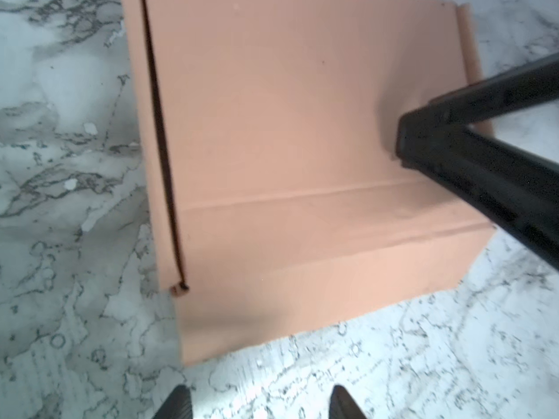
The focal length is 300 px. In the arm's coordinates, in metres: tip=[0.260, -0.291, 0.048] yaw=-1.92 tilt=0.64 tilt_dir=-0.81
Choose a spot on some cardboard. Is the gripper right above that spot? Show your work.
Cardboard: at (282, 72)
Spot straight below the gripper: (226, 361)
Error right in the picture ≈ 0.007 m
Error up in the picture ≈ 0.100 m
Picture right, in the arm's axes = (cos(yaw), sin(yaw)) = (cos(-1.92), sin(-1.92)) = (-0.342, -0.940)
Picture up, in the arm's axes = (-sin(yaw), cos(yaw)) = (0.940, -0.342)
Move = error right · picture right + error up · picture up = 0.007 · (-0.342, -0.940) + 0.100 · (0.940, -0.342) = (0.092, -0.041) m
New position = tip + move = (0.260, -0.291) + (0.092, -0.041) = (0.352, -0.332) m
Length of the move = √(0.092² + (-0.041)²) = 0.101 m
Lined up (within 0.02 m)? 0.101 ≥ 0.02, so no
